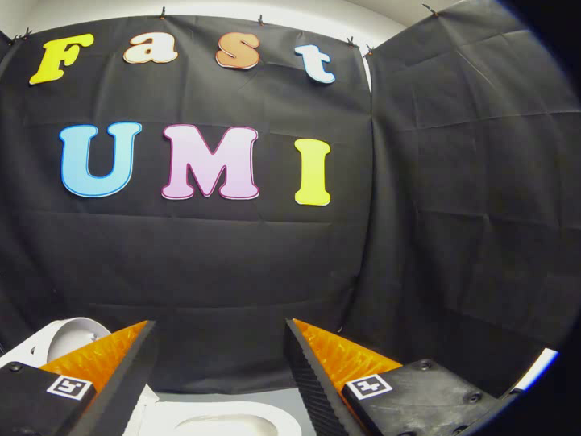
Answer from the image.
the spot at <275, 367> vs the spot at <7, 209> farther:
The spot at <275, 367>
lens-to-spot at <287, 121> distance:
101.2 cm
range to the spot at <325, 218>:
106.7 cm
